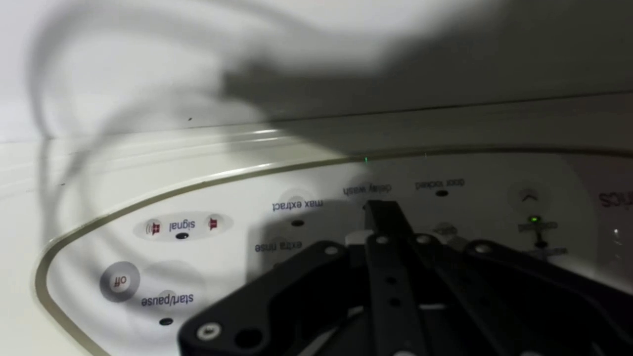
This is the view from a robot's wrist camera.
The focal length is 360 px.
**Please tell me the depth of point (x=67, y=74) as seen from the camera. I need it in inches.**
6.8

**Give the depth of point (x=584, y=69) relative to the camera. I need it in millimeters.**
188

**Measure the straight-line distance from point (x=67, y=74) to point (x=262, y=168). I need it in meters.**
0.102

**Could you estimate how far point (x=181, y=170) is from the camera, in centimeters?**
19.0

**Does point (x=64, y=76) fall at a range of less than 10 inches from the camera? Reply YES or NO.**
YES

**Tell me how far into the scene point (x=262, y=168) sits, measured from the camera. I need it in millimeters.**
189

